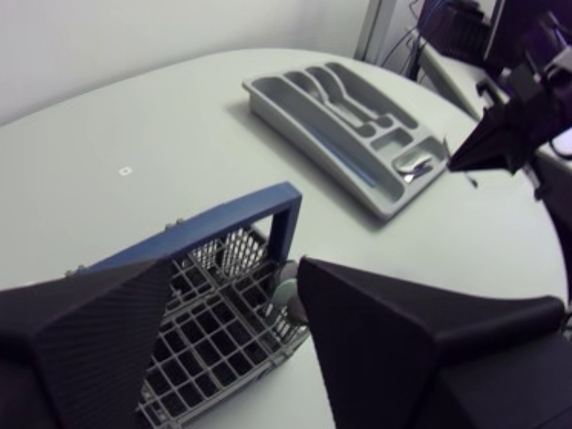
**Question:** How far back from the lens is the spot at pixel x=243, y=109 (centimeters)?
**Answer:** 64.7 cm

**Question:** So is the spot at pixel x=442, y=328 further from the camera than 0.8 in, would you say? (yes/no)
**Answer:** yes

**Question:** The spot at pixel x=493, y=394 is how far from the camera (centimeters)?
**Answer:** 3.6 cm

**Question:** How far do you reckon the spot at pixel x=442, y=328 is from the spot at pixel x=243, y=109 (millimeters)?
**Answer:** 649 mm

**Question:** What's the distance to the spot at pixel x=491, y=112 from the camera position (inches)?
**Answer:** 13.1 in

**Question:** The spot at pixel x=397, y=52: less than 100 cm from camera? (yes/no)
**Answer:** no

